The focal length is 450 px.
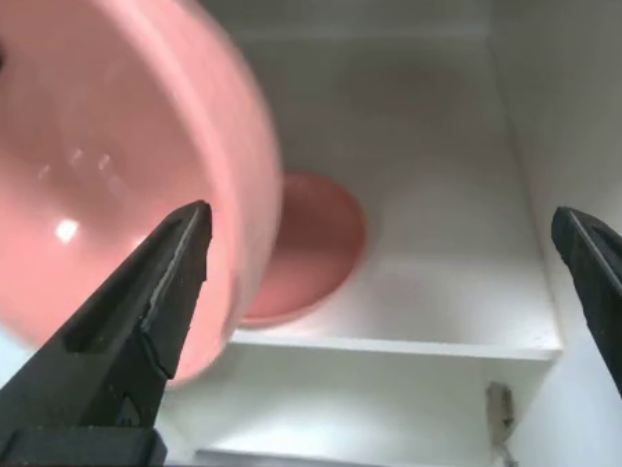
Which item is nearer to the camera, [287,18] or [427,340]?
[427,340]

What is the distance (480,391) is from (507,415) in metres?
0.114

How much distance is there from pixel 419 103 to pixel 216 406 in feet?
1.588

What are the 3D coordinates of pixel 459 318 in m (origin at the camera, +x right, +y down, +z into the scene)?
(0.120, 0.069, 0.358)

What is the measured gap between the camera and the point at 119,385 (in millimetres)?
79

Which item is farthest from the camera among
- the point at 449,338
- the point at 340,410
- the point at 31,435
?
the point at 340,410

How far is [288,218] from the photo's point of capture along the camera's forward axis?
0.424m

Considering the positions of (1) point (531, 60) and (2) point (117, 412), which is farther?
(1) point (531, 60)

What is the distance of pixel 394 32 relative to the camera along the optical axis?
2.100 ft

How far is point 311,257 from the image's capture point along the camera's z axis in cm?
39.0

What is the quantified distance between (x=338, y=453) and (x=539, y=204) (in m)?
0.385

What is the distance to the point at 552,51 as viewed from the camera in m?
0.346

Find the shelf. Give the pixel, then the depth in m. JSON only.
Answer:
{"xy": [437, 313], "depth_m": 0.365}

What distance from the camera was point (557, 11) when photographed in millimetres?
334

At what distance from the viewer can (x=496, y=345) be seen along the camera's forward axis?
1.107 feet

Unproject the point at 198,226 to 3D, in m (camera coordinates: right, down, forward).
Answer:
(-0.028, -0.002, 0.120)

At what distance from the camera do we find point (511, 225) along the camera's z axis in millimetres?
425

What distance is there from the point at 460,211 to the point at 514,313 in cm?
12.8
